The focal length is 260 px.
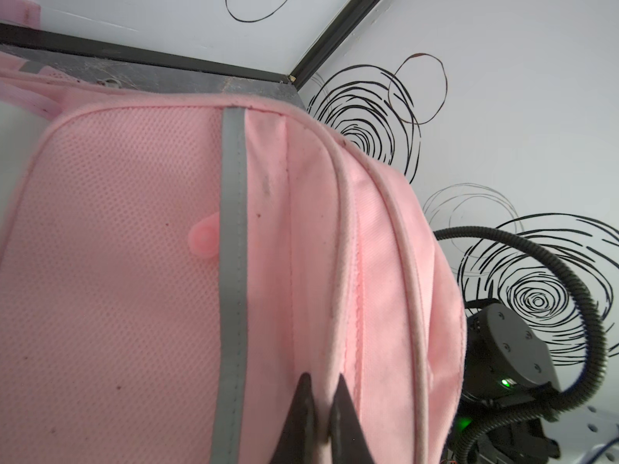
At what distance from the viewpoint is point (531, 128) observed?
0.44 meters

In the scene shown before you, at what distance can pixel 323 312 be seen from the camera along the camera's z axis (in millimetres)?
97

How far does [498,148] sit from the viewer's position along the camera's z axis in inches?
18.70

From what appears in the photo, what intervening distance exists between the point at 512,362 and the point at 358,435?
0.17 meters

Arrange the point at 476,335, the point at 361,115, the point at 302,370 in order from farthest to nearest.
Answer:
1. the point at 361,115
2. the point at 476,335
3. the point at 302,370

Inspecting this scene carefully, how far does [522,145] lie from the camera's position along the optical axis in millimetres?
454

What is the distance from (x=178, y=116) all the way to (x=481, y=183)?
1.839ft

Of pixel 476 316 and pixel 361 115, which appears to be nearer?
pixel 476 316

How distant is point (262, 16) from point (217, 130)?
433 mm

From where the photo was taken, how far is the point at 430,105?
0.52 meters

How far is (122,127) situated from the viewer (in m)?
0.12

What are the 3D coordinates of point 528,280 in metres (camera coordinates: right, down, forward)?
(0.455, 0.095, 0.511)

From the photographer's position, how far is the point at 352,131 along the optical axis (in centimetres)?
62.5

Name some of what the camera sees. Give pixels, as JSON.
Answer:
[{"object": "pink mesh panel", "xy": [113, 261]}]

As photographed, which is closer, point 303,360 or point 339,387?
point 339,387

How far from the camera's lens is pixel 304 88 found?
0.66 metres

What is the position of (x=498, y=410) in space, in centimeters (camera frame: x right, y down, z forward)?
(15.5, 13.7, 20.2)

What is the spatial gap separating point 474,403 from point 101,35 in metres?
0.55
